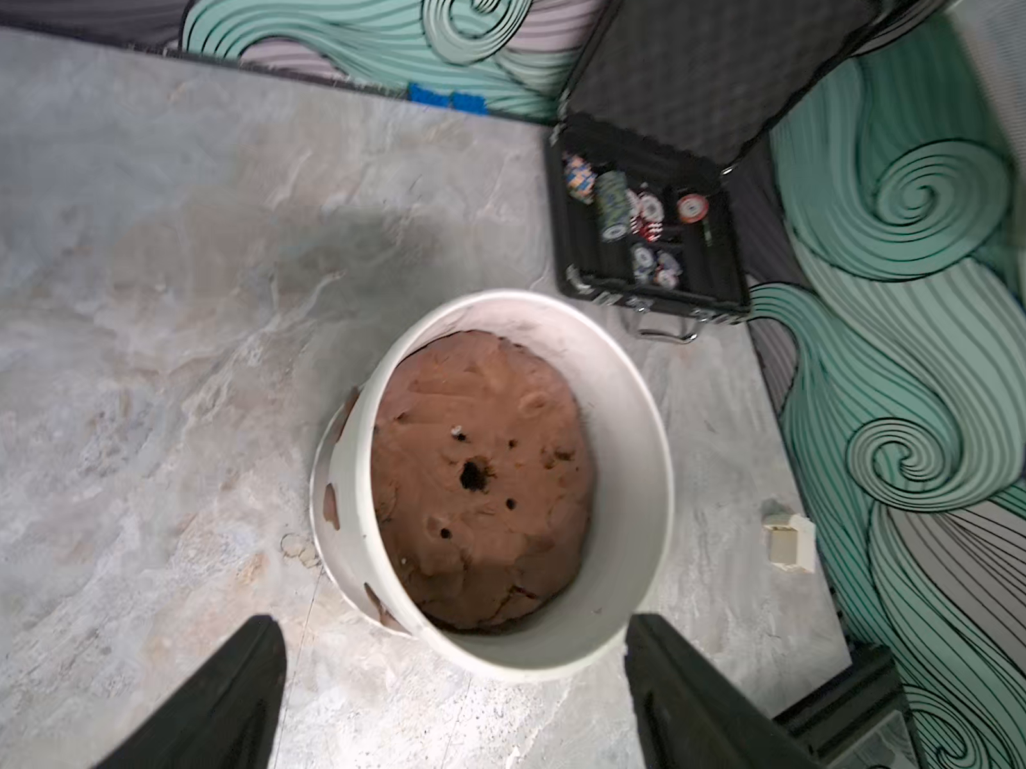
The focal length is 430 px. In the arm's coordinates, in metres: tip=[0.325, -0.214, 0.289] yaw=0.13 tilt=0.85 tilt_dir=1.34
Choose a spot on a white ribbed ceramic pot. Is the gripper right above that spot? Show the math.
White ribbed ceramic pot: pixel (637, 507)
Spot straight below the gripper: (326, 565)
Offset right in the image ≈ 0.185 m
Offset up in the image ≈ 0.036 m
Image right, in the arm's axes = (cos(yaw), sin(yaw)) = (cos(0.13), sin(0.13)) = (0.992, 0.130)
Image up, in the arm's axes = (-sin(yaw), cos(yaw)) = (-0.130, 0.992)
Move = offset right × image right + offset up × image up = 0.185 × (0.992, 0.130) + 0.036 × (-0.130, 0.992) = (0.179, 0.060) m
New position = tip + move = (0.325, -0.214) + (0.179, 0.060) = (0.504, -0.154) m
Length of the move = √(0.179² + 0.060²) = 0.189 m
Lined up (within 0.02 m)? 0.189 ≥ 0.02, so no
